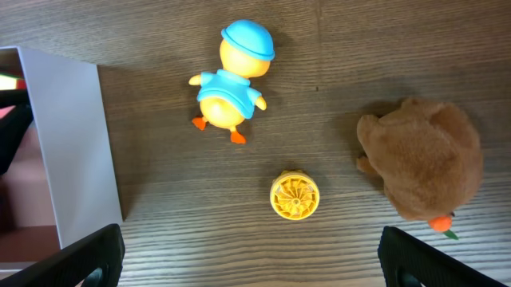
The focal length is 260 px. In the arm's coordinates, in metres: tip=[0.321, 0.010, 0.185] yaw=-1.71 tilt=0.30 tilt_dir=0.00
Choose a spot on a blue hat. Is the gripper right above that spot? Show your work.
Blue hat: at (247, 36)
Spot straight below the gripper: (261, 151)
Error right in the image ≈ -0.013 m
Error up in the image ≈ 0.111 m
Image right, in the arm's axes = (cos(yaw), sin(yaw)) = (cos(-1.71), sin(-1.71)) = (-0.139, -0.990)
Image up, in the arm's axes = (-sin(yaw), cos(yaw)) = (0.990, -0.139)
Move = error right × image right + error up × image up = -0.013 × (-0.139, -0.990) + 0.111 × (0.990, -0.139) = (0.112, -0.003) m
Target = tip + move = (0.321, 0.010) + (0.112, -0.003) = (0.433, 0.007) m
Length of the move = √(0.112² + (-0.003)²) = 0.112 m
Lined up (within 0.02 m)? 0.112 ≥ 0.02, so no
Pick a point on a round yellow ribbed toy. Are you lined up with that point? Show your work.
Round yellow ribbed toy: at (295, 191)
Spot straight below the gripper: (261, 151)
Error right in the image ≈ 0.036 m
Error up in the image ≈ -0.037 m
Image right, in the arm's axes = (cos(yaw), sin(yaw)) = (cos(-1.71), sin(-1.71)) = (-0.139, -0.990)
Image up, in the arm's axes = (-sin(yaw), cos(yaw)) = (0.990, -0.139)
Move = error right × image right + error up × image up = 0.036 × (-0.139, -0.990) + (-0.037) × (0.990, -0.139) = (-0.042, -0.030) m
Target = tip + move = (0.321, 0.010) + (-0.042, -0.030) = (0.279, -0.020) m
Length of the move = √((-0.042)² + (-0.030)²) = 0.052 m
Lined up (within 0.02 m)? 0.052 ≥ 0.02, so no
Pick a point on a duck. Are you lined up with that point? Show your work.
Duck: at (229, 100)
Spot straight below the gripper: (261, 151)
Error right in the image ≈ -0.030 m
Error up in the image ≈ 0.055 m
Image right, in the arm's axes = (cos(yaw), sin(yaw)) = (cos(-1.71), sin(-1.71)) = (-0.139, -0.990)
Image up, in the arm's axes = (-sin(yaw), cos(yaw)) = (0.990, -0.139)
Move = error right × image right + error up × image up = -0.030 × (-0.139, -0.990) + 0.055 × (0.990, -0.139) = (0.059, 0.022) m
Target = tip + move = (0.321, 0.010) + (0.059, 0.022) = (0.380, 0.032) m
Length of the move = √(0.059² + 0.022²) = 0.063 m
Lined up (within 0.02 m)? 0.063 ≥ 0.02, so no
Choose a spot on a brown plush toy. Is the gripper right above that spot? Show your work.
Brown plush toy: at (419, 142)
Spot straight below the gripper: (261, 151)
Error right in the image ≈ 0.124 m
Error up in the image ≈ 0.022 m
Image right, in the arm's axes = (cos(yaw), sin(yaw)) = (cos(-1.71), sin(-1.71)) = (-0.139, -0.990)
Image up, in the arm's axes = (-sin(yaw), cos(yaw)) = (0.990, -0.139)
Move = error right × image right + error up × image up = 0.124 × (-0.139, -0.990) + 0.022 × (0.990, -0.139) = (0.005, -0.126) m
Target = tip + move = (0.321, 0.010) + (0.005, -0.126) = (0.326, -0.116) m
Length of the move = √(0.005² + (-0.126)²) = 0.126 m
Lined up (within 0.02 m)? 0.126 ≥ 0.02, so no
